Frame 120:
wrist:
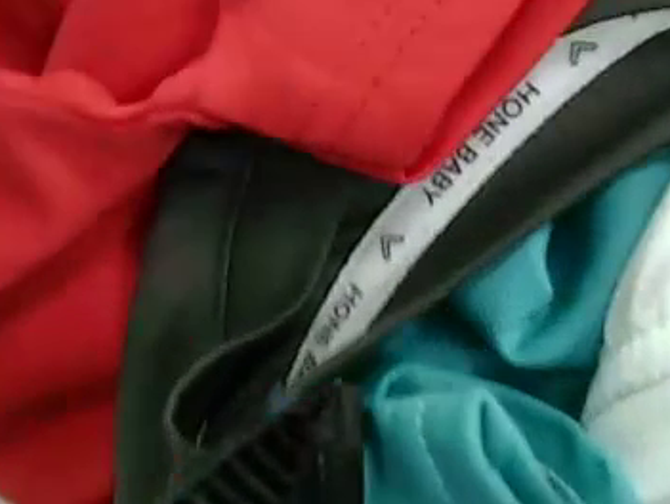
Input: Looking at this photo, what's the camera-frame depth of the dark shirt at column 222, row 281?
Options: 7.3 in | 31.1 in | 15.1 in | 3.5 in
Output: 7.3 in
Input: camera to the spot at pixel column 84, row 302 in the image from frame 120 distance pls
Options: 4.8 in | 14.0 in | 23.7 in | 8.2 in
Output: 8.2 in
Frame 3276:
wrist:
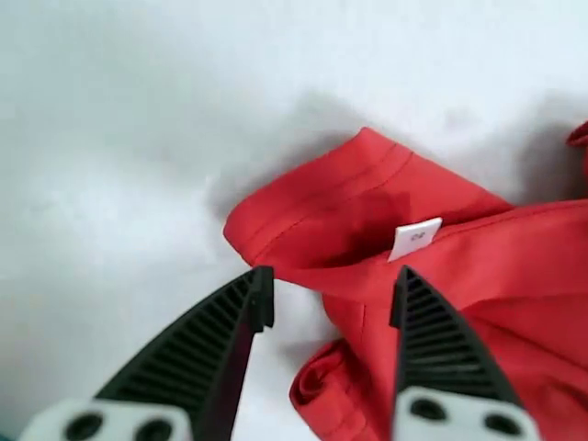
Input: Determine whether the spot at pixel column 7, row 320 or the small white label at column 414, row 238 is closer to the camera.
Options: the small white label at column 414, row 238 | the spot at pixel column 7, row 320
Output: the small white label at column 414, row 238
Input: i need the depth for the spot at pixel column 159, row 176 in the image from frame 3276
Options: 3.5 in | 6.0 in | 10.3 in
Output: 6.0 in
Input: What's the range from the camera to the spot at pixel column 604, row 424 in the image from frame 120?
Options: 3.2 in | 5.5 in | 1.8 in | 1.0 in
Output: 5.5 in
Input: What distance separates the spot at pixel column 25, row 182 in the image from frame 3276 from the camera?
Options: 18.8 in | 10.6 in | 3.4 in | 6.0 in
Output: 6.0 in
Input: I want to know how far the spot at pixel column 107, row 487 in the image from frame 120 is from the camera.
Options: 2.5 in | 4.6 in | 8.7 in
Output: 8.7 in
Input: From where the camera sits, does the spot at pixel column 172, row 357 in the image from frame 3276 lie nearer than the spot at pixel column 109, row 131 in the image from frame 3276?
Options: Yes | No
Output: Yes
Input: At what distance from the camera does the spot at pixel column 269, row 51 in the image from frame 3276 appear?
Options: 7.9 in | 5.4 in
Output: 5.4 in
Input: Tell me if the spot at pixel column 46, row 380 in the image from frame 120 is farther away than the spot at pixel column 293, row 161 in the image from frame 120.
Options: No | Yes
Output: Yes
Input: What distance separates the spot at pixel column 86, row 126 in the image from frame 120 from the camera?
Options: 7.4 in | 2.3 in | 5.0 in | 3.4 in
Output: 7.4 in
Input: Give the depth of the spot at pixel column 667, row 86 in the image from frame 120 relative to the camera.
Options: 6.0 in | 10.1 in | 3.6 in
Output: 6.0 in
